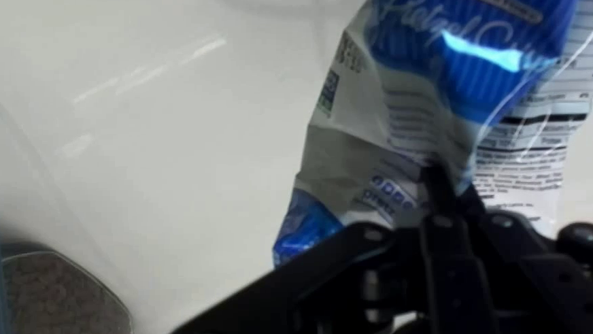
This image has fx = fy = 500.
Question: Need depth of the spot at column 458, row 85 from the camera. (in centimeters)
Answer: 12.4

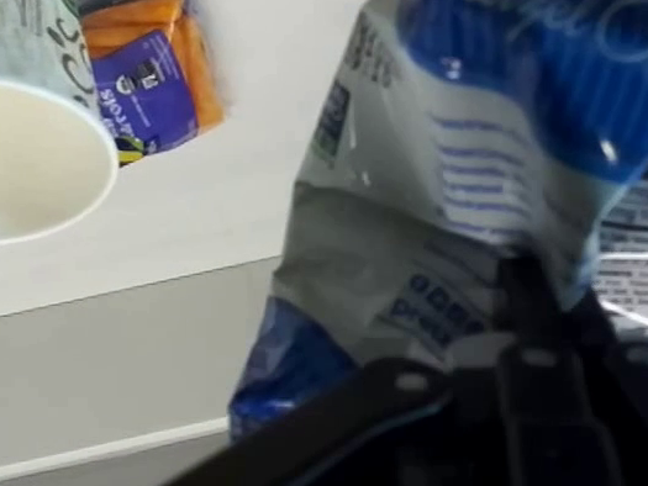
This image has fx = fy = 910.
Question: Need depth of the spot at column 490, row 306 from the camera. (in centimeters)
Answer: 14.9

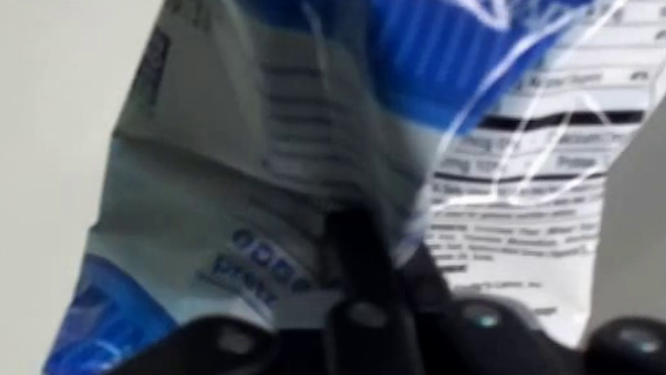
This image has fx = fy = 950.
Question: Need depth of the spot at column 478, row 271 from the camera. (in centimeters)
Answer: 15.9

